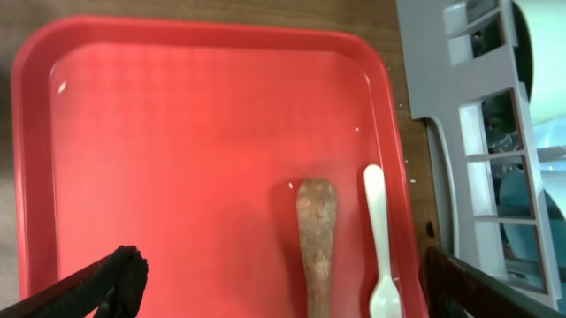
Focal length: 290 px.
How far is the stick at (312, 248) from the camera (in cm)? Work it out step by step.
Physical span ≈ 2.5 cm
Edge pixels: (301, 248), (332, 248)
Apparent span = 332 - 301 = 31 px
Distance = focal length × physical span / apparent span = 290 × 2.5 / 31 = 23.4 cm
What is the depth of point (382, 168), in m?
0.281
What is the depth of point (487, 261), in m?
0.242
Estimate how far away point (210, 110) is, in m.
0.236
